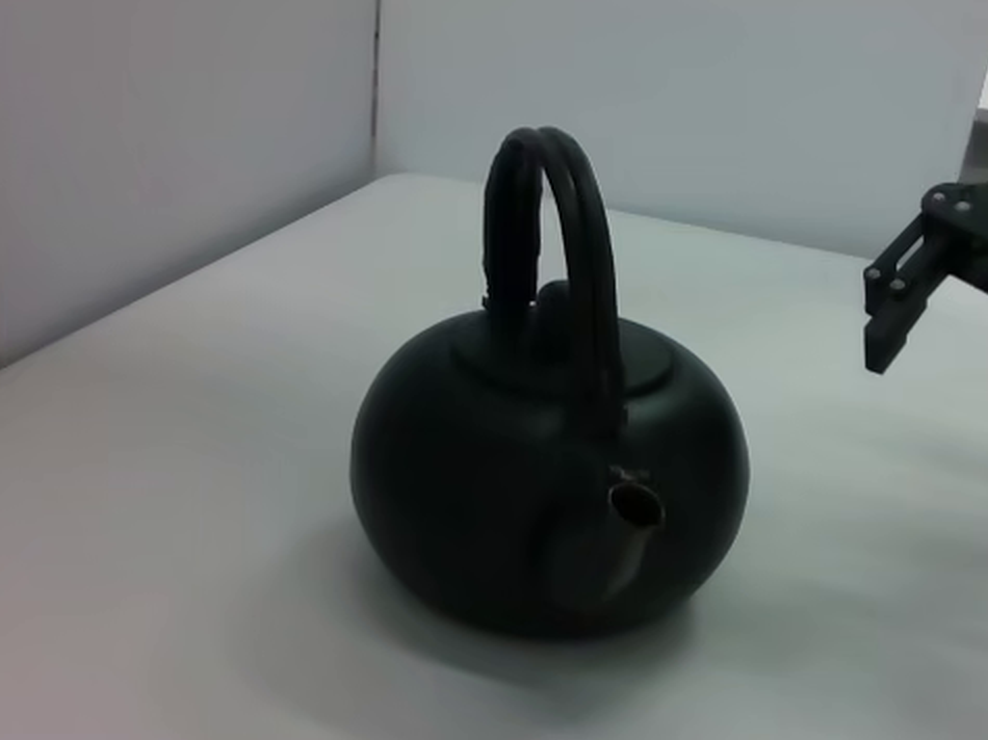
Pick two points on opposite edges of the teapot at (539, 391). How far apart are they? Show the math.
True size ≈ 12.2 cm
Edge pixels: (427, 331), (745, 503)
Apparent size = √((745 - 427)² + (503 - 331)²) = 362 px
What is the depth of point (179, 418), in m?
0.54
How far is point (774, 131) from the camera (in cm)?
82.9
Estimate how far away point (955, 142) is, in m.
0.80
